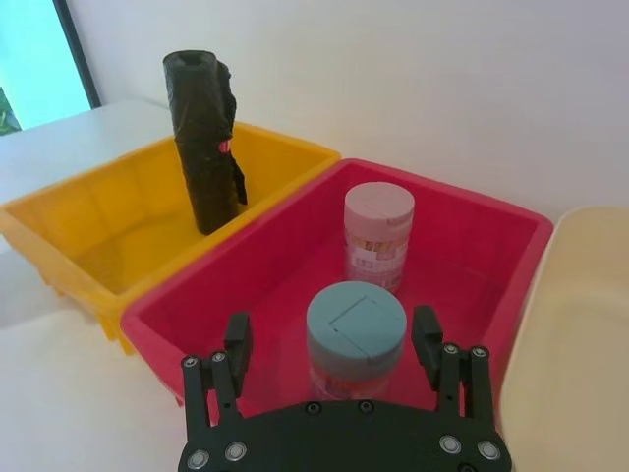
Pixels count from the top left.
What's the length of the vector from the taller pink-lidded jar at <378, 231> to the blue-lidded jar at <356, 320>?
9.0 cm
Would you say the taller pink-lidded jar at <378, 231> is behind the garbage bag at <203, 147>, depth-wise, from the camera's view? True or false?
false
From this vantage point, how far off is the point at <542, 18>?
27.9 cm
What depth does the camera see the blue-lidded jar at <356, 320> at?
18.8 cm
